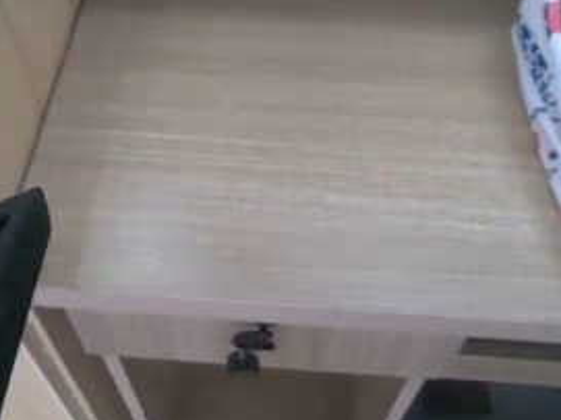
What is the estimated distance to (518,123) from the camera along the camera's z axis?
0.518 m

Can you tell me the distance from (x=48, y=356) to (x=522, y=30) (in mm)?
453

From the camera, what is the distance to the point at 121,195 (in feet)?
1.499

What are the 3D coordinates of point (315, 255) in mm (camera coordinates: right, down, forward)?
(22, 30, 441)

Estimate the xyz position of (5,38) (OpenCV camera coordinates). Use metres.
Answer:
(-0.173, -0.107, 0.421)

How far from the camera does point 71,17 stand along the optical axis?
543 mm

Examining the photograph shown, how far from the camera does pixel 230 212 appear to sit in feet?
1.496

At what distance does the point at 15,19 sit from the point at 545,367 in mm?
450

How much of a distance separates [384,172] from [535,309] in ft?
0.440

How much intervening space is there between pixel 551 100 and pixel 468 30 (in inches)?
5.06

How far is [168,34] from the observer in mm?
549

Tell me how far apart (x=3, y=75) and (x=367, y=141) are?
251mm

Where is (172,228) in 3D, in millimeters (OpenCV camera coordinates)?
(-71, 13, 446)

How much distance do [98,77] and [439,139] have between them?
0.854 ft

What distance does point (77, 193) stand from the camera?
456mm

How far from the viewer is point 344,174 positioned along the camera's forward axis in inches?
18.87

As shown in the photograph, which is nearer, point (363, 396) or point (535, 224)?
point (535, 224)

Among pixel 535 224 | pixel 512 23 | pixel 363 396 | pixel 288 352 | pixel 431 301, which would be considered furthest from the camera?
pixel 363 396

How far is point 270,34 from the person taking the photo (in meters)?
0.556

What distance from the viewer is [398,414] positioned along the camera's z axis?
2.234 feet

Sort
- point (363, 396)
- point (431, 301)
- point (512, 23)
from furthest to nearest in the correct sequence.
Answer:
1. point (363, 396)
2. point (512, 23)
3. point (431, 301)

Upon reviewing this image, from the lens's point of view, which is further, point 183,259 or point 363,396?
point 363,396

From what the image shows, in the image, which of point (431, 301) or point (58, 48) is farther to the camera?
point (58, 48)
